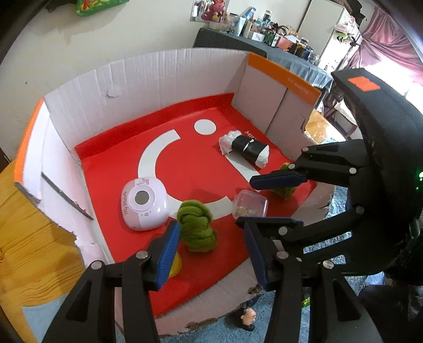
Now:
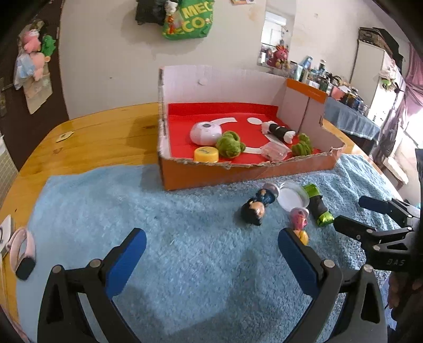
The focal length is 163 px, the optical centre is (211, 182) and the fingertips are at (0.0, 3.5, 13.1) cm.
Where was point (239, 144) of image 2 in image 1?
[212, 232]
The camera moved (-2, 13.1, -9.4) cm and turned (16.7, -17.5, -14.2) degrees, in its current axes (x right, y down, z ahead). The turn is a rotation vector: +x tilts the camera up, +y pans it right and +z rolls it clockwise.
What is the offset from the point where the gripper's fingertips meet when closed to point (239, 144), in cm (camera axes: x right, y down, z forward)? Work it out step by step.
In image 1: (212, 232)
Lens distortion: small
Corrected for the turn = (212, 232) rotated by (-16.7, 17.5, 14.2) degrees = (246, 300)
Parallax in y = 300 - 144 = 156 px
Pixels from centre = 300 - 182 = 118 px
Depth = (focal length * move down - pixels from centre * move ahead) / parallax = (163 * 13.1 - 118 * (-9.4)) / 156 = (2135.3 - (-1109.2)) / 156 = 3244.5 / 156 = 20.8 cm
Right of the camera: about 3.7 cm
Down from the camera: about -5.0 cm
From the fingertips = (right, down, depth) - fingertips = (3.7, -5.0, 20.8) - (0.0, 3.5, 13.1) = (3.7, -8.5, 7.7) cm
Would the fingertips close on that exact spot? no
